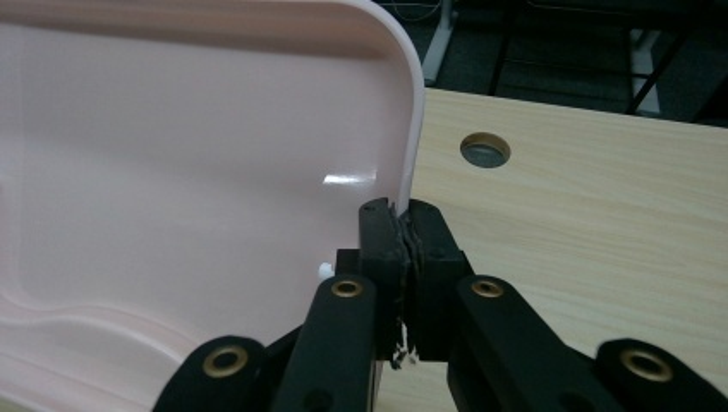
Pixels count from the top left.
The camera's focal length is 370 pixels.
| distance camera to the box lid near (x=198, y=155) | 18 cm |
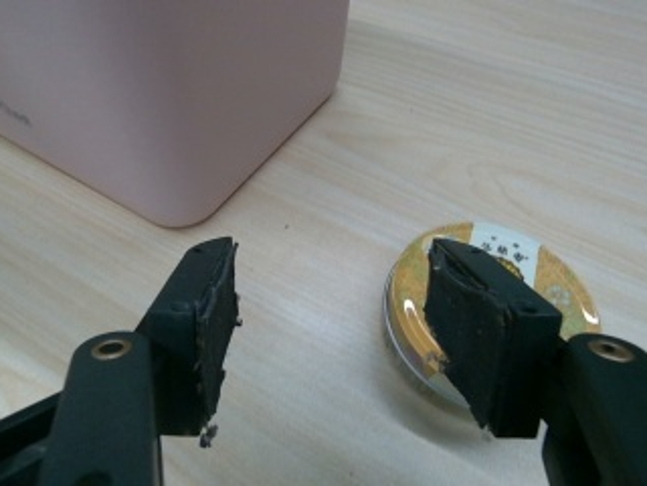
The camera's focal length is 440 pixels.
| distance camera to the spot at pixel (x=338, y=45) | 23 cm |
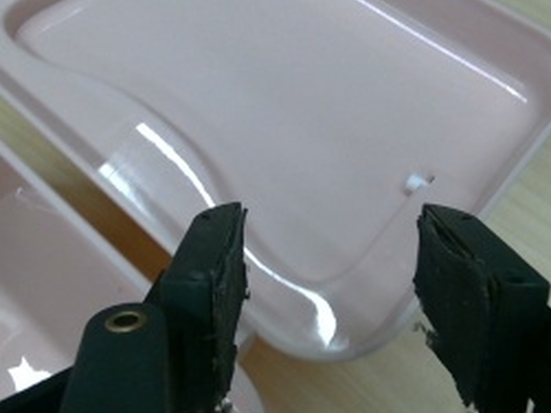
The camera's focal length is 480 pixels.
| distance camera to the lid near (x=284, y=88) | 19 cm |
